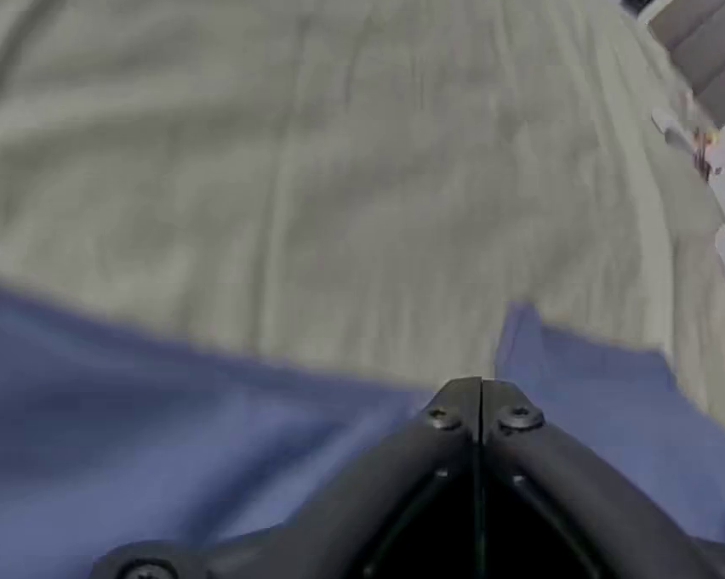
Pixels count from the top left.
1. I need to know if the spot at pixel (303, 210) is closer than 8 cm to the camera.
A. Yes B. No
B
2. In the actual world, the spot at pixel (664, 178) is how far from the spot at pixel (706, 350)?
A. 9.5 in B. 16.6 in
A
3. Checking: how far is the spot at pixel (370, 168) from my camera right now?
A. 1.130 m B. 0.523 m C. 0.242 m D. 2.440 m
C
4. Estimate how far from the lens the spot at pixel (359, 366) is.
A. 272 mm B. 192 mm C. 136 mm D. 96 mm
B
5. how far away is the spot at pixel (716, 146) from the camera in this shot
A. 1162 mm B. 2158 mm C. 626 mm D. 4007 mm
C
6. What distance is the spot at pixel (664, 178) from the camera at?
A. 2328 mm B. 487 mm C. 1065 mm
B
